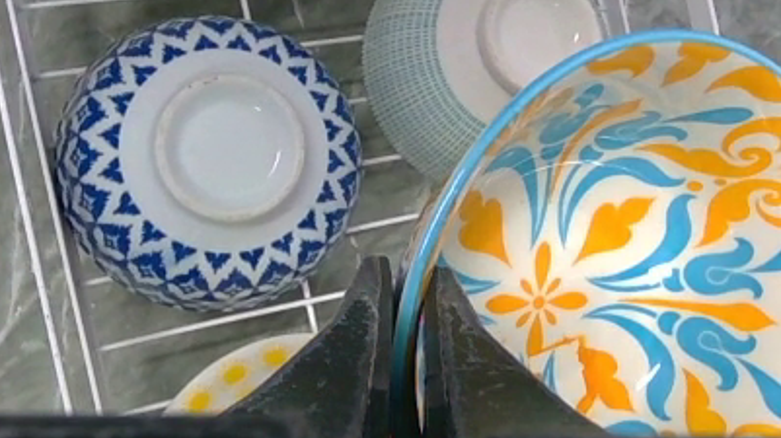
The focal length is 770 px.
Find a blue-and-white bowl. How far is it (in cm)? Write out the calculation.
Position in the image: (209, 150)
Opposite edges: (55, 163), (359, 163)
Size in the image = 359 − 55 = 304 px
Physical size ≈ 10.5 cm
Depth = focal length × physical size / size in the image = 770 × 10.5 / 304 = 26.6 cm
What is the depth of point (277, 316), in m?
0.349
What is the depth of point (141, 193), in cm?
24.9
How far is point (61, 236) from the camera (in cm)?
28.7
